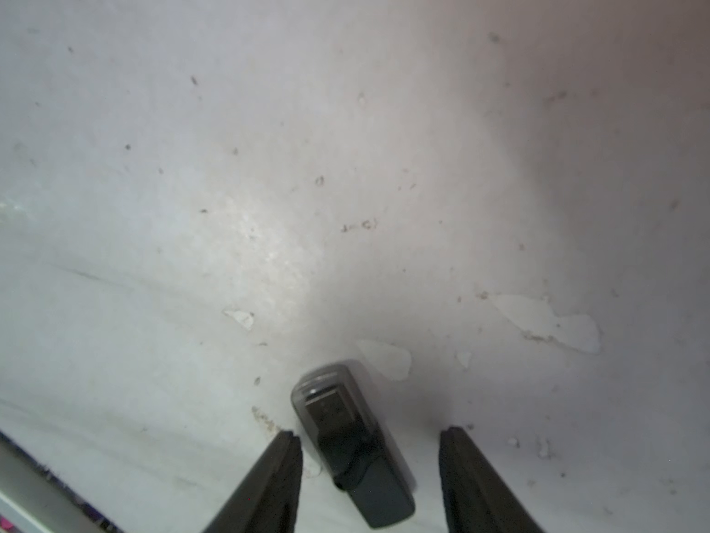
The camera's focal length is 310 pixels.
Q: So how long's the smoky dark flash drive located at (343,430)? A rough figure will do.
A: 55 mm.
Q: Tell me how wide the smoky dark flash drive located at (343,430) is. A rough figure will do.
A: 20 mm.
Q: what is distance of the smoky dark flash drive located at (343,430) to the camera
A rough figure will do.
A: 92 mm.
